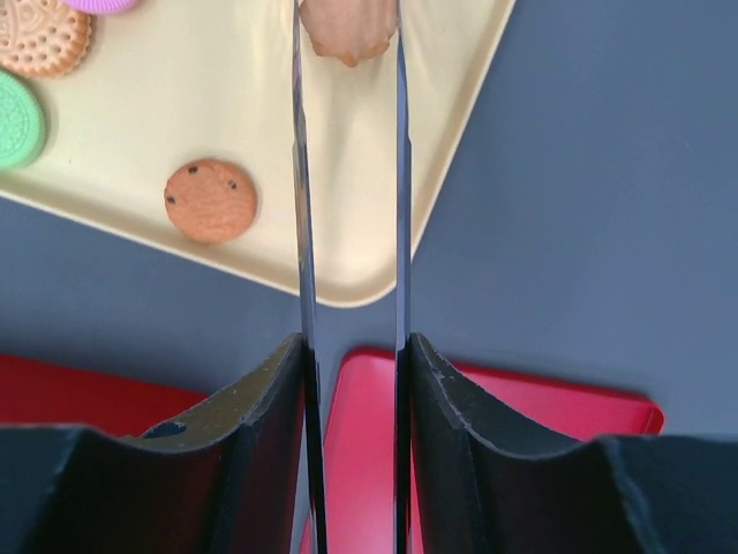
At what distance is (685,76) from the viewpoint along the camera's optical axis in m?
0.228

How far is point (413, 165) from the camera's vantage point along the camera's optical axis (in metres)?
0.227

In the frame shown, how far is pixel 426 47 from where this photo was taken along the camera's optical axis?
21.4 cm

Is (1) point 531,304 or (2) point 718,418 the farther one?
(2) point 718,418

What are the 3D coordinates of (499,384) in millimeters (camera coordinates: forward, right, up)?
(264, 77, -61)

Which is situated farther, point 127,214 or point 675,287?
point 675,287

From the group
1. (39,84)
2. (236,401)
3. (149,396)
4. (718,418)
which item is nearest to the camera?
(236,401)

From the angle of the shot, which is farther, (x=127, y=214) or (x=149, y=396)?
(x=149, y=396)

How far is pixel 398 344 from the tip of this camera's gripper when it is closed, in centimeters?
9.6

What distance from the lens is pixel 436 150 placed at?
0.226m

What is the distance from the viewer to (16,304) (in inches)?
9.10

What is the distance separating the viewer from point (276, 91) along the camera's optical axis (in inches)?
8.42

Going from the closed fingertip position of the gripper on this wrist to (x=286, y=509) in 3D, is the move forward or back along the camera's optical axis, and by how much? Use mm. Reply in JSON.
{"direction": "back", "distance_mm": 48}

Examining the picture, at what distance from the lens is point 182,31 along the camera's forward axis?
0.669ft

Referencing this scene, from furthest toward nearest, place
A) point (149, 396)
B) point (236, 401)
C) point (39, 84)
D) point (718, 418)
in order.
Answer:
point (718, 418) > point (149, 396) > point (39, 84) > point (236, 401)

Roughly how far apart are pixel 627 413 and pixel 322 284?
20.5 centimetres

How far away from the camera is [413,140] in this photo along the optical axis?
0.224 m

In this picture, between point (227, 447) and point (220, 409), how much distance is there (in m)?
0.024

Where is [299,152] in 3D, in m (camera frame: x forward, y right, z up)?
(0.221, -0.034, 0.063)

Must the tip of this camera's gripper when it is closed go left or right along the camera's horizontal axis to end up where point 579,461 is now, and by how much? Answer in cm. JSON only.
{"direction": "right", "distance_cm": 2.2}

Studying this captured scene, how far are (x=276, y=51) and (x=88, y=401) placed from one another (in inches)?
7.82

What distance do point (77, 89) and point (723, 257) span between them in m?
0.350

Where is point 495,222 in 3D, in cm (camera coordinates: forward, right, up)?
(24.0, 6.7, 3.1)

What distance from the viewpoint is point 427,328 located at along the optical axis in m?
0.253

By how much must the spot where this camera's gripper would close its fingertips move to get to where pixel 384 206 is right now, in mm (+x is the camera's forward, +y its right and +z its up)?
(83, 12, 59)

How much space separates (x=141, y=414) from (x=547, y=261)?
0.231 m

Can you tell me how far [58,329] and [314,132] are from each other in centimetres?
17.0
